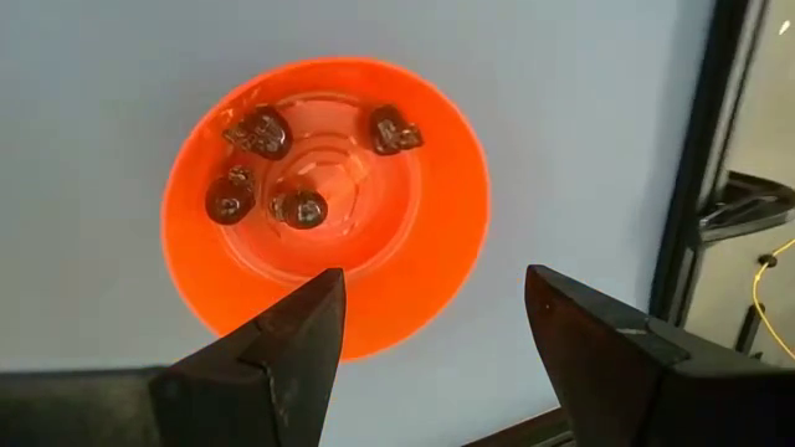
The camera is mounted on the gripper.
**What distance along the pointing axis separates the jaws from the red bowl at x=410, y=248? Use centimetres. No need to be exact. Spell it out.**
eight centimetres

